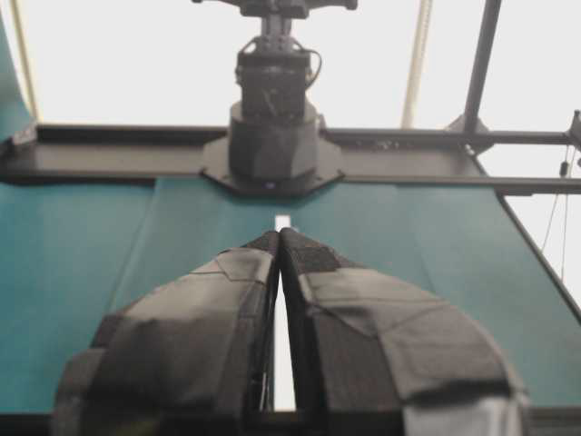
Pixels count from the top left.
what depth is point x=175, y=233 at About 69.0 cm
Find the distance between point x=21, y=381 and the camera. About 48.7 cm
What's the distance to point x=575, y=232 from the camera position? About 73.0 cm
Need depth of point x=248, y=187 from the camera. About 78.2 cm
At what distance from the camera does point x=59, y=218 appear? About 72.7 cm
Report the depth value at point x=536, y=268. About 64.0 cm
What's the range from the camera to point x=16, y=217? About 72.6 cm
